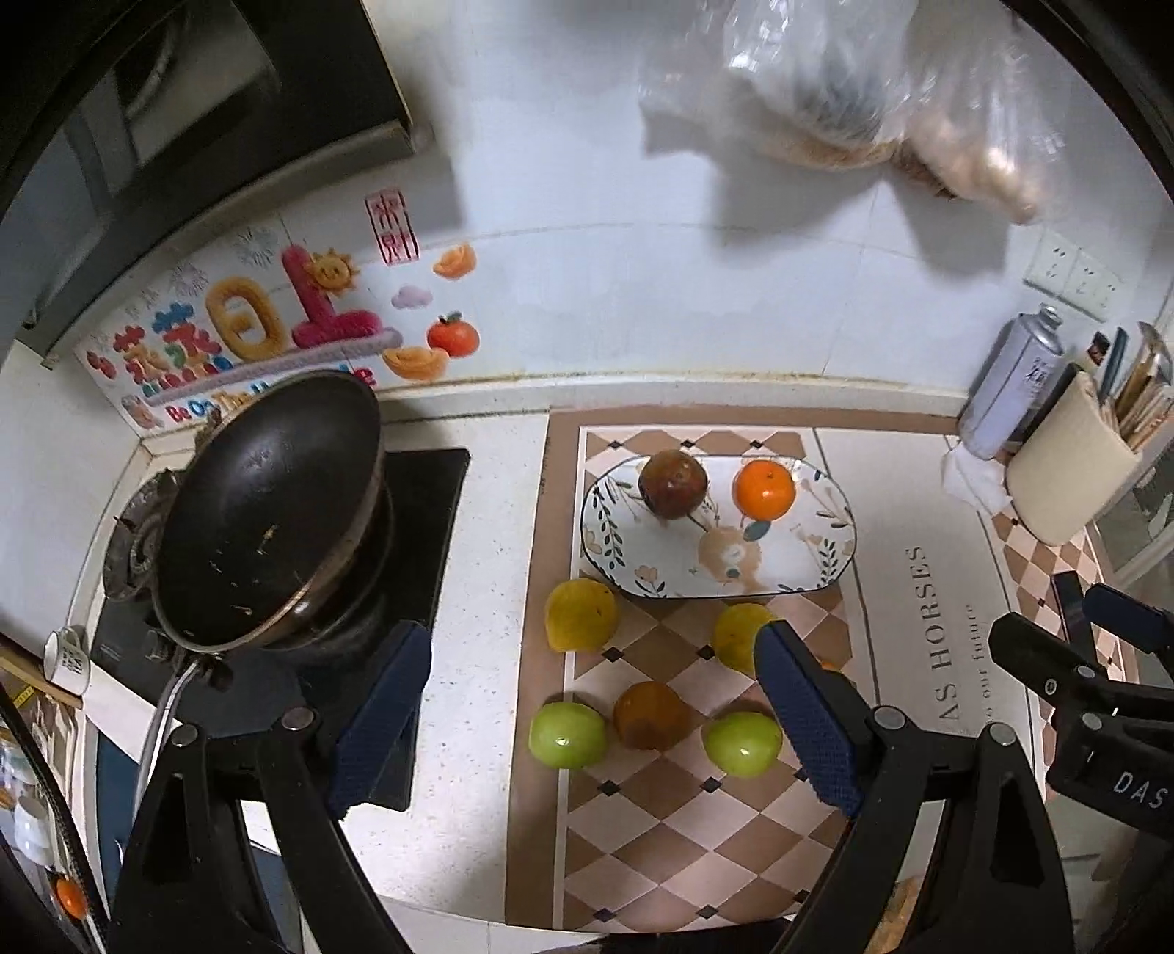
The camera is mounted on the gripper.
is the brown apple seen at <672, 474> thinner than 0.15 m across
Yes.
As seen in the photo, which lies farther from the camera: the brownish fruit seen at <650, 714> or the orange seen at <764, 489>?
The orange.
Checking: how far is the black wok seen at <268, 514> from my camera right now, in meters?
0.413 m.
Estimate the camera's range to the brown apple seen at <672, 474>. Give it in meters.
0.406 m.
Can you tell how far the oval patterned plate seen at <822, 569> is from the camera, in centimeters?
39.0 cm.
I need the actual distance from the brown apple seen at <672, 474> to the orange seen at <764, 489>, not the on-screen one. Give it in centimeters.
9.1 cm.
